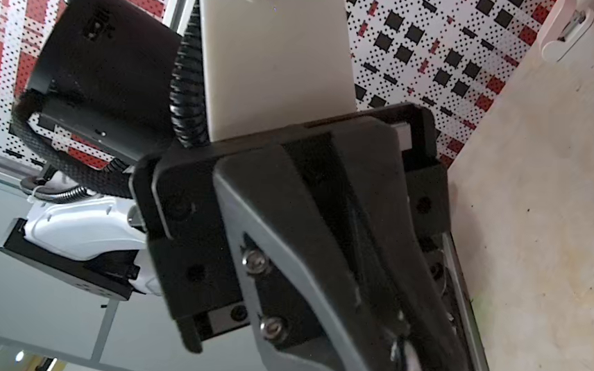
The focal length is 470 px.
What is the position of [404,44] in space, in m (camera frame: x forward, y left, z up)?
(0.665, -0.159, 0.190)

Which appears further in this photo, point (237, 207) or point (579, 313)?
point (579, 313)

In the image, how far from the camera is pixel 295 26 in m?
0.143

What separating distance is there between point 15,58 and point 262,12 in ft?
2.332

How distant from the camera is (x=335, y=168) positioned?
5.37 inches

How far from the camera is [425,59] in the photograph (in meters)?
0.671

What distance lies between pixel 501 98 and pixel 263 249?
573mm

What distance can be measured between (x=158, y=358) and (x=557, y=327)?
894 mm

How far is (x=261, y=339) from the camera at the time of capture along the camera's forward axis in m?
0.149

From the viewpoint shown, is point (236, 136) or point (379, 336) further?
point (236, 136)

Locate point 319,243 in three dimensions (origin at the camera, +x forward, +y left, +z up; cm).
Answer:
(11.1, -0.6, -1.3)

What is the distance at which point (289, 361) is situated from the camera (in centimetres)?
13.6

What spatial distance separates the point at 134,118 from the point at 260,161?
9.2 cm

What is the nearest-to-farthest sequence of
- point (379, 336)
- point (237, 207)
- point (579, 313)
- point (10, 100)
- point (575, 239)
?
point (379, 336) < point (237, 207) < point (579, 313) < point (575, 239) < point (10, 100)

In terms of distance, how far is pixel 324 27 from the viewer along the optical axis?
0.145 m

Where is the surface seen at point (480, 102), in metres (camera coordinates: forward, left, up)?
(0.689, -0.287, 0.121)

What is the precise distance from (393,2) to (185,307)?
57.9 cm

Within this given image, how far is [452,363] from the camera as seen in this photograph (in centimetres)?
8.6

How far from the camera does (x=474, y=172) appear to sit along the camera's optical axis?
0.600 m

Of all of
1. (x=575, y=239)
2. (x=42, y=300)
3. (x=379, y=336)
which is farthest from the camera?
(x=42, y=300)

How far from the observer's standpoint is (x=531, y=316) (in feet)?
1.287

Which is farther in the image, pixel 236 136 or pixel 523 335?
pixel 523 335

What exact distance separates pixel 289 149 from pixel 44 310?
39.53 inches
